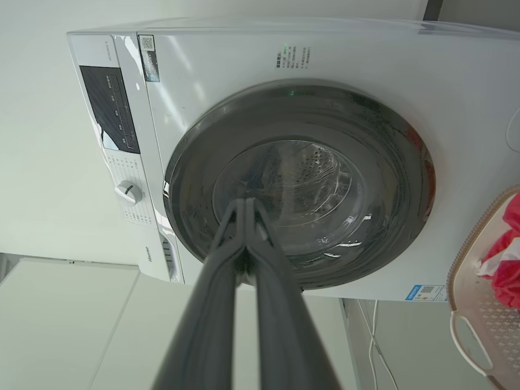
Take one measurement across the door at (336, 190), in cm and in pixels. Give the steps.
Physical size ≈ 45.2 cm
Opposite edges: (176, 146), (427, 216)
Size in the image = √((427 - 176)² + (216 - 146)²) = 261 px
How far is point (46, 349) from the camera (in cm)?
116.6
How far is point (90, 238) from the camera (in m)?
1.500
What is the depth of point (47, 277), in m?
1.514
